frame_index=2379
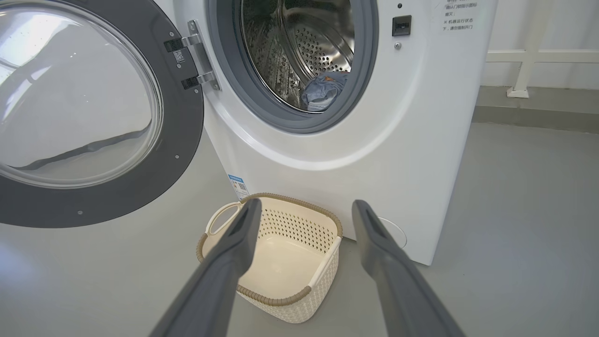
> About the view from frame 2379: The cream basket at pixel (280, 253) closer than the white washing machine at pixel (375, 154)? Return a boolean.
false
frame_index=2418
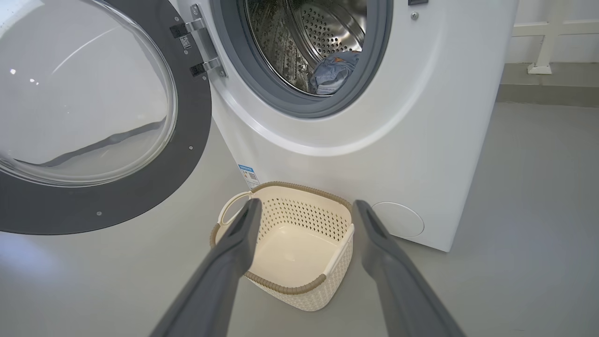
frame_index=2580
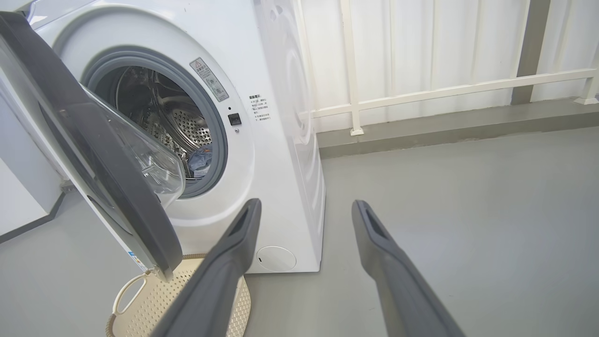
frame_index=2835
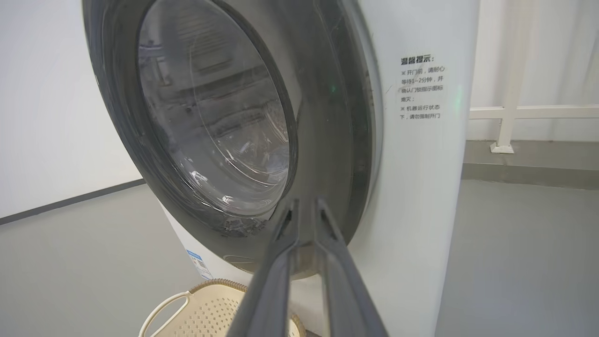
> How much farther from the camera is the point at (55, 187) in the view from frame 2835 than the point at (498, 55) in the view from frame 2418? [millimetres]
1067 mm
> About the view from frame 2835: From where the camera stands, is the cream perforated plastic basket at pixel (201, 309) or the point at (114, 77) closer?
the point at (114, 77)
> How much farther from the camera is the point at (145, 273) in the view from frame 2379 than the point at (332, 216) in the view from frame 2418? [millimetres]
94 mm
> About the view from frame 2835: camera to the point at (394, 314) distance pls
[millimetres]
290 mm
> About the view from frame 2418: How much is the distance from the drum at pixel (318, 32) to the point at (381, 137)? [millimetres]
421 mm
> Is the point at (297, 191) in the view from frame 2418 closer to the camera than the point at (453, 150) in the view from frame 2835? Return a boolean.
false
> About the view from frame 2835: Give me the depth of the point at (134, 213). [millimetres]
1098 mm
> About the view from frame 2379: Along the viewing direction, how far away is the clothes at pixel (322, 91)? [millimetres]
510 mm
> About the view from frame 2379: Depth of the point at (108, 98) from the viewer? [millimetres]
377 mm
